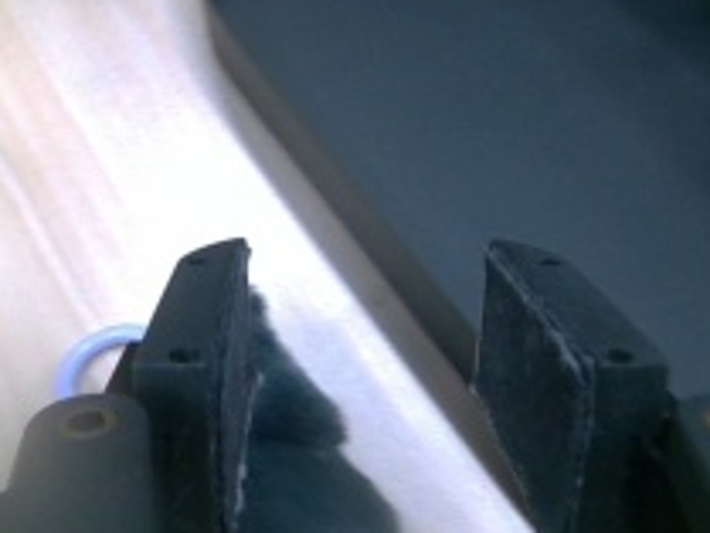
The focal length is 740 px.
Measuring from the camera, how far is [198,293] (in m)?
0.091

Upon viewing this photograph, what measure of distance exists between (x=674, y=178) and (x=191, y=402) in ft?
0.564

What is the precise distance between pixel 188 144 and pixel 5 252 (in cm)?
5.9

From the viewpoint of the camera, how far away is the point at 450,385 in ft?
0.591

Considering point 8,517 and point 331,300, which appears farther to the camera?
point 331,300

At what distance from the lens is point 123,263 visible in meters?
0.194

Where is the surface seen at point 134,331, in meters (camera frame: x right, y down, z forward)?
(-0.057, 0.016, 0.185)

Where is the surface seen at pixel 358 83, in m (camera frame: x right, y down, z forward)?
(0.001, -0.055, 0.222)

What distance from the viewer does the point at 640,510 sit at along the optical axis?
2.98 inches

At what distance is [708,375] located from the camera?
0.182 m

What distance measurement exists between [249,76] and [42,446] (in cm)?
14.5

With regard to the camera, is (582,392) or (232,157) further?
(232,157)

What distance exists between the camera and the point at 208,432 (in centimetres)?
7.6

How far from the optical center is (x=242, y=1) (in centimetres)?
23.7

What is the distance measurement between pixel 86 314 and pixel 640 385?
0.150m

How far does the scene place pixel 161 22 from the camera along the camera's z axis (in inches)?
9.20

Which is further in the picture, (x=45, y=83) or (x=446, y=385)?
(x=45, y=83)

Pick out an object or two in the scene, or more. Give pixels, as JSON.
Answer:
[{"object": "pale ring", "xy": [93, 347]}]
